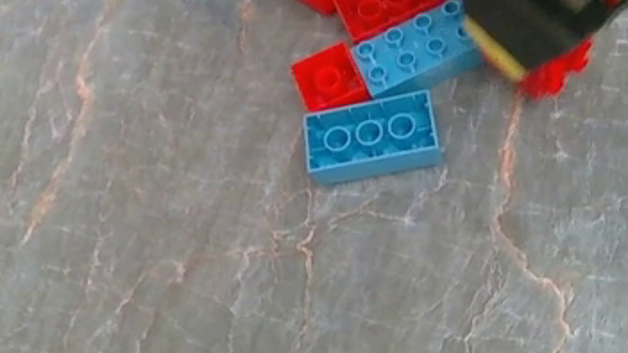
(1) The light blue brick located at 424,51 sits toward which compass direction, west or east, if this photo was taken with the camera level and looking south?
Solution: West
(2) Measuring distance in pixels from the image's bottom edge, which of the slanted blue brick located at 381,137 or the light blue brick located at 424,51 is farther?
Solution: The light blue brick
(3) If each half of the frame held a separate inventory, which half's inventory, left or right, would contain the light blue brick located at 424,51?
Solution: Right
